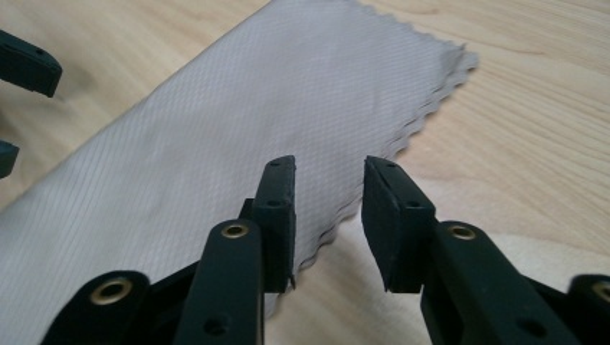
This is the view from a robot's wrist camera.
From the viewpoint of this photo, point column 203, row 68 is 18.0 centimetres away.
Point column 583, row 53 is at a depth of 17.2 centimetres.
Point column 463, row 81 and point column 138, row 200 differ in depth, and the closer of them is point column 138, row 200.
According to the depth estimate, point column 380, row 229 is 8.3 centimetres from the camera.
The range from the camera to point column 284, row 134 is 15.6 centimetres.
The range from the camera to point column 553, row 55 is 17.3 centimetres.
